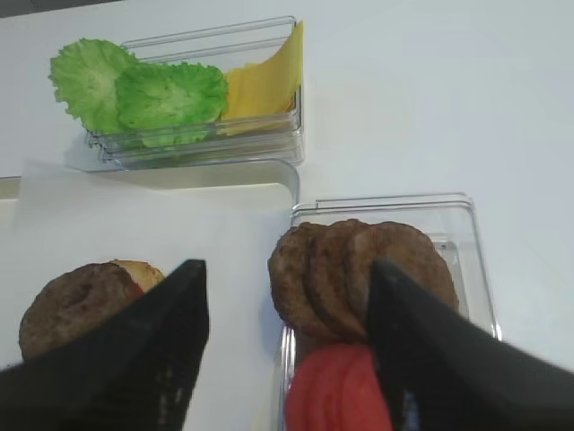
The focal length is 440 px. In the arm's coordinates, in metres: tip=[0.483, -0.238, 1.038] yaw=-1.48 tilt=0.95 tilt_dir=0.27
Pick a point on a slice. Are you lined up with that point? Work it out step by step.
Slice: at (326, 289)
Spot straight below the gripper: (352, 390)
Offset right in the picture ≈ -0.011 m
Offset up in the picture ≈ 0.058 m
Picture right, in the arm's axes = (cos(yaw), sin(yaw)) = (cos(-1.48), sin(-1.48)) = (0.091, -0.996)
Picture up, in the arm's axes = (-sin(yaw), cos(yaw)) = (0.996, 0.091)
Move = offset right · picture right + offset up · picture up = -0.011 · (0.091, -0.996) + 0.058 · (0.996, 0.091) = (0.057, 0.016) m
Goal = tip + move = (0.483, -0.238) + (0.057, 0.016) = (0.540, -0.222) m
Distance to move = √(0.057² + 0.016²) = 0.059 m
Lined up (within 0.02 m)? 0.059 ≥ 0.02, so no
